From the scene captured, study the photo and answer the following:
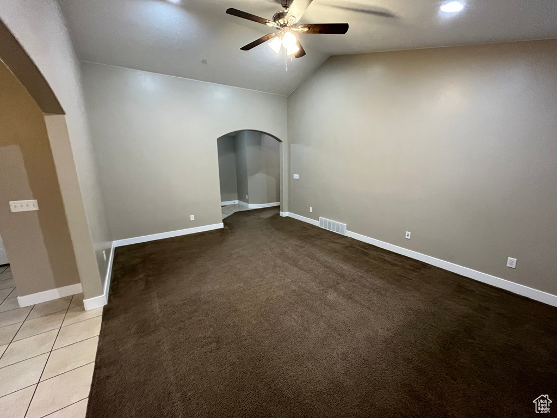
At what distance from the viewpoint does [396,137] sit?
3.43 meters

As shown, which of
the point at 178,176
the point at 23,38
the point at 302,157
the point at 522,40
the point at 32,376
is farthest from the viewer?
the point at 302,157

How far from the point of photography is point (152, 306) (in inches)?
94.7

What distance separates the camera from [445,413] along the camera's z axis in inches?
53.6

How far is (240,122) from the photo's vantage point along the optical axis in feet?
15.9

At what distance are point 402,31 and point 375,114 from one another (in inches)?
44.4

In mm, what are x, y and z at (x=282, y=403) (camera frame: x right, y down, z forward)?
(26, 1256, 1429)

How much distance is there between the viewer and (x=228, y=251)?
384 cm

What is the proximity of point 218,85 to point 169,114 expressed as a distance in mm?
1158

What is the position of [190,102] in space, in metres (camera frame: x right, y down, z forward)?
(-1.70, -2.07, 4.28)

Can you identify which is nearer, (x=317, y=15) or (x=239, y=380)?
(x=239, y=380)

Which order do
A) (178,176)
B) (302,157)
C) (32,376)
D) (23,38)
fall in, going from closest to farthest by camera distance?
(23,38)
(32,376)
(178,176)
(302,157)

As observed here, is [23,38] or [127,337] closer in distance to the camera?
[23,38]

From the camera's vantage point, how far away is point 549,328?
205cm

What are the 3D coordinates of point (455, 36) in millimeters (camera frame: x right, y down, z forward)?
(2003, -1954, 2496)

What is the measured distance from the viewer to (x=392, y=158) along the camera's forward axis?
3527 millimetres

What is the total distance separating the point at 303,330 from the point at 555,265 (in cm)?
275

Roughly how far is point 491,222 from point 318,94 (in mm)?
3625

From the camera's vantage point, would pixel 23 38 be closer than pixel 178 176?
Yes

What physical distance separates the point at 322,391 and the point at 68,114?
3223 mm

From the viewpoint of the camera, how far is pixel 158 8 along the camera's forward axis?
2629 millimetres

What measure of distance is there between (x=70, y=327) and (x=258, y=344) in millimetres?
1870

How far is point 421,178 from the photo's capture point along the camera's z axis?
3246 mm
